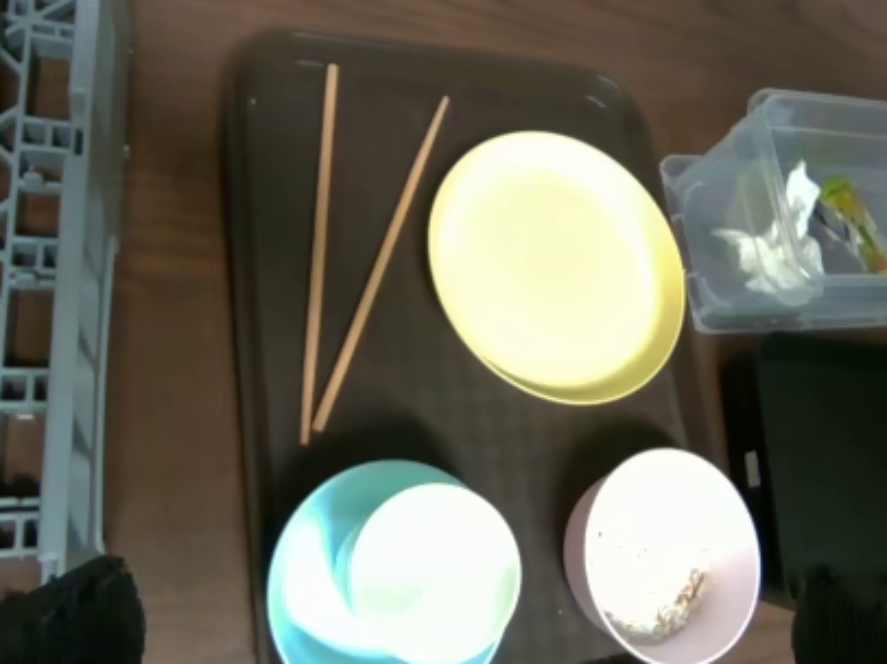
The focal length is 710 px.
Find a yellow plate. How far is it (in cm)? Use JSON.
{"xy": [551, 241], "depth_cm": 48.1}
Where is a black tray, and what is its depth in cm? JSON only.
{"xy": [429, 411], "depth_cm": 41.9}
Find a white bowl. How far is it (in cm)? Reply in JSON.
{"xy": [658, 523], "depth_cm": 43.8}
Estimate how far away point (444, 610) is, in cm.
31.8
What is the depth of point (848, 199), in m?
0.559
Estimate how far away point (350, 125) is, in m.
0.451
